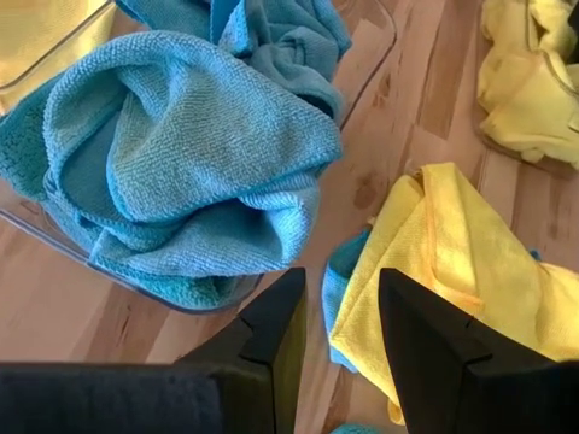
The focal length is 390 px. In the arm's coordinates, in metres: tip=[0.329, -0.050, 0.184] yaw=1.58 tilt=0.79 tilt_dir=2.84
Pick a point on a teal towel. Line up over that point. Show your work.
Teal towel: pixel (168, 152)
Going straight down, the gripper lands at: (248, 347)
Gap right in the image ≈ -0.059 m
Gap up in the image ≈ 0.074 m
Image right, in the arm's axes = (cos(yaw), sin(yaw)) = (cos(1.58), sin(1.58)) = (-0.009, 1.000)
Image up, in the arm's axes = (-sin(yaw), cos(yaw)) = (-1.000, -0.009)
Move = gap right * image right + gap up * image up = -0.059 * (-0.009, 1.000) + 0.074 * (-1.000, -0.009) = (-0.073, -0.060) m
Goal = tip + move = (0.329, -0.050) + (-0.073, -0.060) = (0.256, -0.110) m
Distance to move = sqrt((-0.073)^2 + (-0.060)^2) = 0.094 m
Already lined up (within 0.02 m)? 0.094 >= 0.02, so no
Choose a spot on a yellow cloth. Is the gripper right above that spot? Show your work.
Yellow cloth: pixel (442, 239)
Going straight down, the gripper lands at: (248, 347)
Gap right in the image ≈ 0.146 m
Gap up in the image ≈ 0.084 m
Image right, in the arm's axes = (cos(yaw), sin(yaw)) = (cos(1.58), sin(1.58)) = (-0.009, 1.000)
Image up, in the arm's axes = (-sin(yaw), cos(yaw)) = (-1.000, -0.009)
Move = gap right * image right + gap up * image up = 0.146 * (-0.009, 1.000) + 0.084 * (-1.000, -0.009) = (-0.085, 0.145) m
Goal = tip + move = (0.329, -0.050) + (-0.085, 0.145) = (0.244, 0.095) m
Distance to move = sqrt((-0.085)^2 + 0.145^2) = 0.168 m
Lined up (within 0.02 m)? 0.168 >= 0.02, so no
